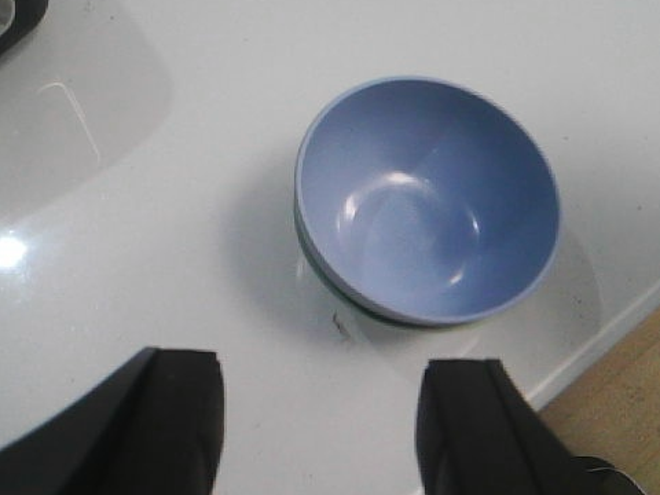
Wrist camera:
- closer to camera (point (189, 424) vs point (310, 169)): Point (189, 424).
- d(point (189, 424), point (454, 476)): 3.8 cm.
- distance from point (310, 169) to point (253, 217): 7.4 cm.
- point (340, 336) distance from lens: 37.2 cm.
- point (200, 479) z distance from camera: 9.3 cm.
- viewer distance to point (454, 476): 9.0 cm.
